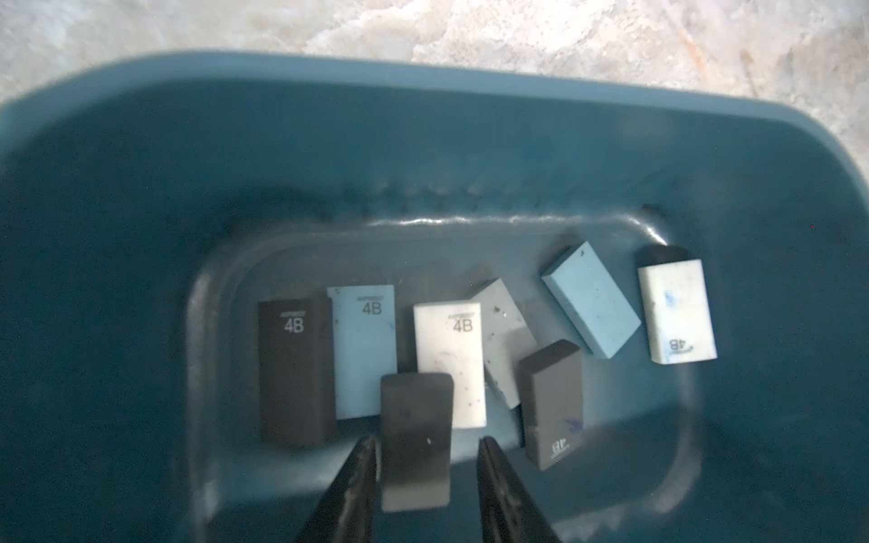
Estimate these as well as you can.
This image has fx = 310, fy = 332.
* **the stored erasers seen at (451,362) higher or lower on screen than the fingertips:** higher
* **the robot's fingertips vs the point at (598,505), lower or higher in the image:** higher
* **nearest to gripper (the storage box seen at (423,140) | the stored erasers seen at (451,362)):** the stored erasers
